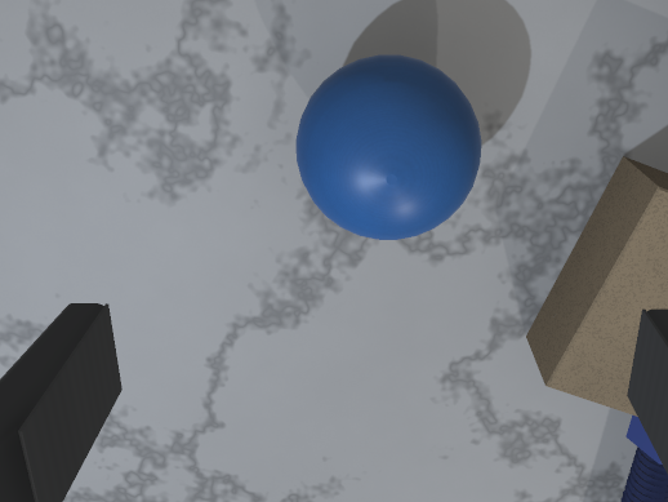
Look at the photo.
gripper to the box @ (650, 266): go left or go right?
right
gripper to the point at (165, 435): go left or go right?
left
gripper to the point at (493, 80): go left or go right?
right
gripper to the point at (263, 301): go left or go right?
left
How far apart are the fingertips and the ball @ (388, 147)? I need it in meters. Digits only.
0.086
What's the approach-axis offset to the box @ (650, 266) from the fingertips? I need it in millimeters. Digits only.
112
